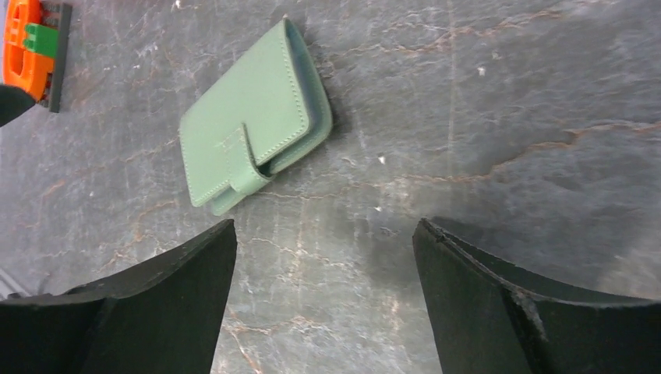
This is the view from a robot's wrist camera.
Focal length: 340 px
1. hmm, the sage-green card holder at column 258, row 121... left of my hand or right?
left
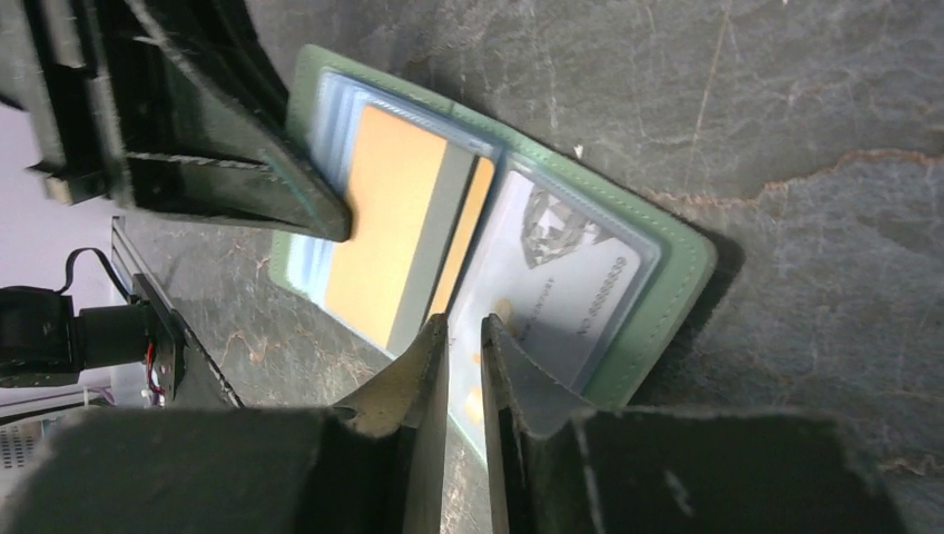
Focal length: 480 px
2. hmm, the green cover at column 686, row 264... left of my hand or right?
right
